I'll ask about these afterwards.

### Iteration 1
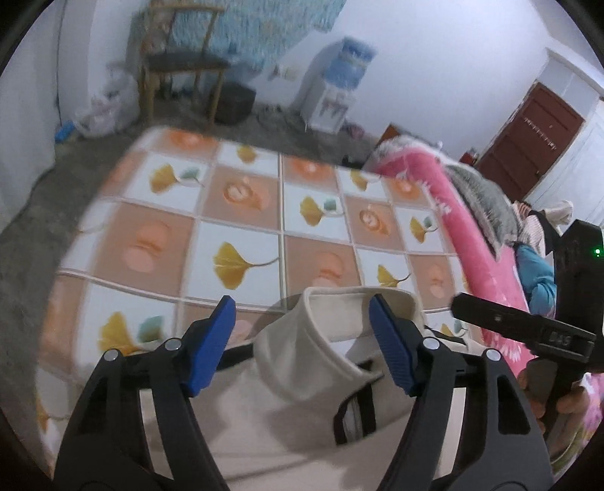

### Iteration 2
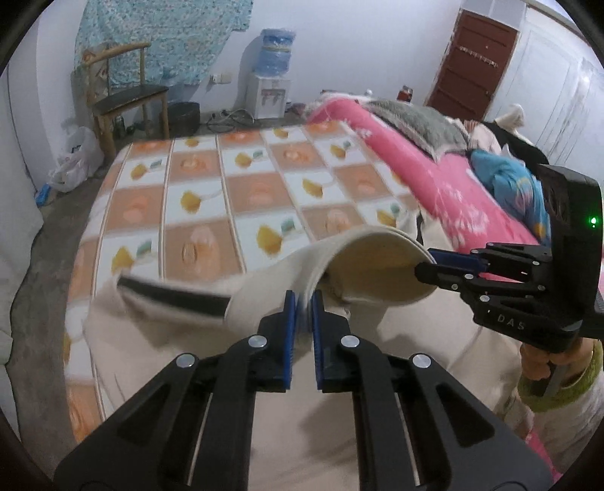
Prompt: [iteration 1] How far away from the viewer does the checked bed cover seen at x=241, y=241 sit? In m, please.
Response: 0.242 m.

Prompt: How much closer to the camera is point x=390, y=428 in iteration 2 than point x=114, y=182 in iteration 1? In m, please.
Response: 0.166 m.


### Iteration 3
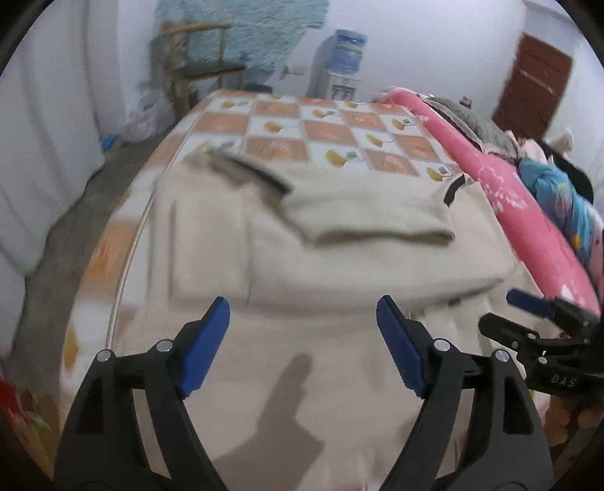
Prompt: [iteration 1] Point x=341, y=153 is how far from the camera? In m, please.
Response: 1.489 m.

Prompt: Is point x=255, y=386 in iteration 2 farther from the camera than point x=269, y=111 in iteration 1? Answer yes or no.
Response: No.

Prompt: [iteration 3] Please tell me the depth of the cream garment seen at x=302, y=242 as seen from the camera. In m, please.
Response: 0.198 m.

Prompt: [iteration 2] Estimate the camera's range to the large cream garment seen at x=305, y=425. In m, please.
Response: 0.149 m.

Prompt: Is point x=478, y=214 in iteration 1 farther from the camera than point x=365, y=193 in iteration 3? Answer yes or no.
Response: Yes.

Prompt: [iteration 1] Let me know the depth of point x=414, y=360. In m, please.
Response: 0.065 m.

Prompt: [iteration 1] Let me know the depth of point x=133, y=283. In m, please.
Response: 0.166 m.

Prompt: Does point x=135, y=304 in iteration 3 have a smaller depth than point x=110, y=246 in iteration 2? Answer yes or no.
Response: Yes.

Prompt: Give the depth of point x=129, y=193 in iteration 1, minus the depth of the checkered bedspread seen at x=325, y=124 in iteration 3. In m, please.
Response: -0.213 m.

